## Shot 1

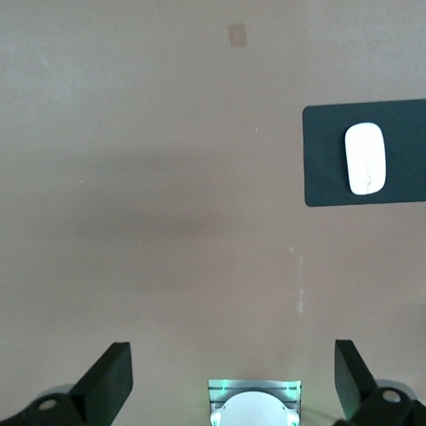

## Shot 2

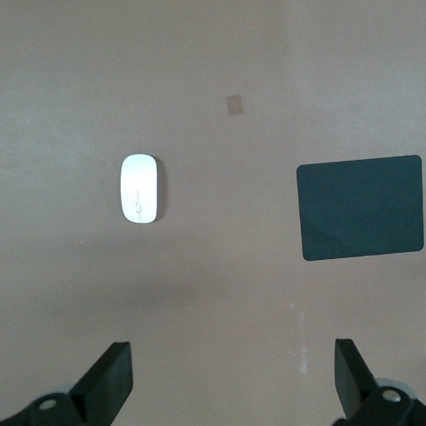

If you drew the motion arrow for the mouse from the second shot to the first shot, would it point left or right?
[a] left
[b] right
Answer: b
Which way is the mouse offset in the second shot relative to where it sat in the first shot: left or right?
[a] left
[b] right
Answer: a
